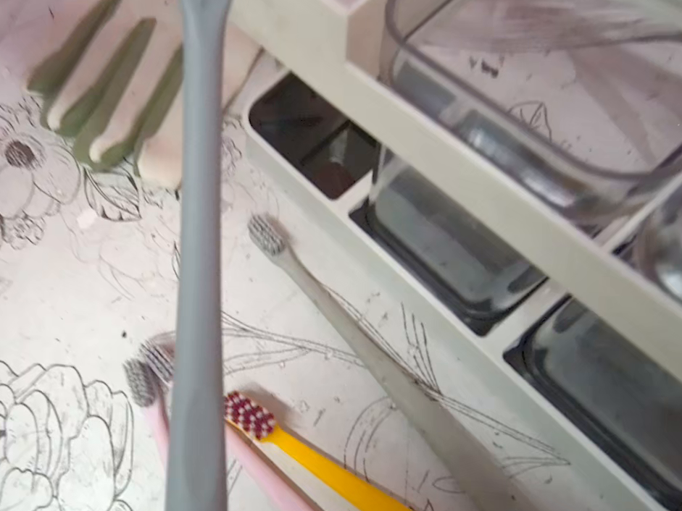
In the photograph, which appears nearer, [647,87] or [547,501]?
[547,501]

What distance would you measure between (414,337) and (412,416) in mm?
32

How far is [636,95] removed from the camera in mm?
272

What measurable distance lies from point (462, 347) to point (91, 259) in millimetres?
174

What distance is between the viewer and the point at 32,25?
291mm

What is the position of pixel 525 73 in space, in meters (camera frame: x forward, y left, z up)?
(0.277, -0.080, 0.079)

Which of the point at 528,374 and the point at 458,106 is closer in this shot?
the point at 458,106

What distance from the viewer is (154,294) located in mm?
222

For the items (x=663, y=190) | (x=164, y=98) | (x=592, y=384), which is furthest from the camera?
(x=164, y=98)

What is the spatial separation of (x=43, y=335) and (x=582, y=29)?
0.29 metres

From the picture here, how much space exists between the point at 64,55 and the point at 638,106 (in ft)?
0.93

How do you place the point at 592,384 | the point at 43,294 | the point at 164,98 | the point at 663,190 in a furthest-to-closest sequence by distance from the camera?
the point at 164,98 → the point at 43,294 → the point at 592,384 → the point at 663,190

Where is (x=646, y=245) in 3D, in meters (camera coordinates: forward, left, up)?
(0.129, -0.061, 0.001)

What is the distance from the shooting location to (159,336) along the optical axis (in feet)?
0.70

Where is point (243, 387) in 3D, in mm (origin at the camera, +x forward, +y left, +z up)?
(207, 43, -54)

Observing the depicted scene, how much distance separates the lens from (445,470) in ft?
0.66

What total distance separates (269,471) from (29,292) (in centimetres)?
14.8

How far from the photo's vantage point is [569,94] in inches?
10.73

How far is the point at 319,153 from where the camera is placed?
0.24 m

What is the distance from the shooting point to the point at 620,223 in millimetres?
132

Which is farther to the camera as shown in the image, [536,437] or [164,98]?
[164,98]

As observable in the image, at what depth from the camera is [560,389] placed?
0.20 m

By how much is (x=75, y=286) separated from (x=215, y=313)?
177mm
